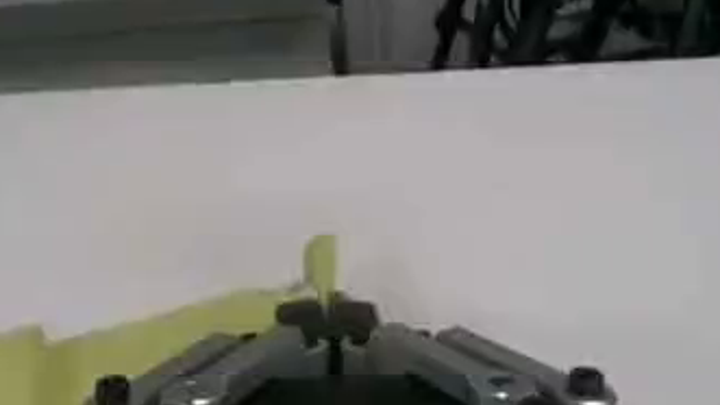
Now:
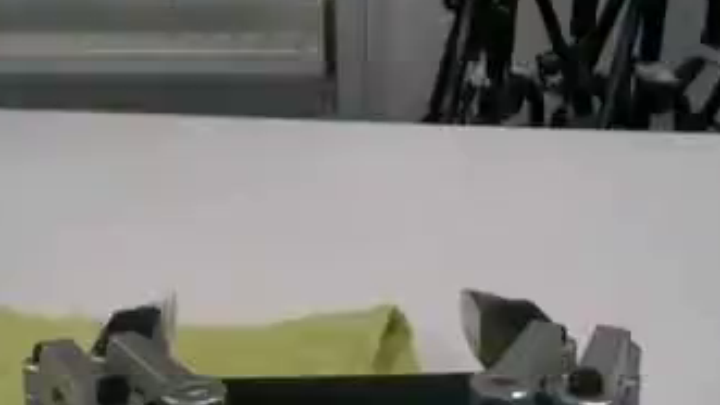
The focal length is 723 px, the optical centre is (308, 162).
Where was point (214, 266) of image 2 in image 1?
out of view
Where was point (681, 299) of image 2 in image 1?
out of view
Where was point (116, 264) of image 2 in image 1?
out of view
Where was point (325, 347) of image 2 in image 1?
out of view
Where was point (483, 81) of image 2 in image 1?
out of view
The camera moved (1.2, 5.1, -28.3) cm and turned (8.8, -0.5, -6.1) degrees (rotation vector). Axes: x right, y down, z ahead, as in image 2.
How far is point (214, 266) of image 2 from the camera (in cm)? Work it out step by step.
In image 1: out of view, so can't triangulate
Estimated depth: about 42.9 cm
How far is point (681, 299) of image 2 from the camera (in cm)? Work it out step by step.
In image 1: out of view, so can't triangulate
Estimated depth: about 38.0 cm
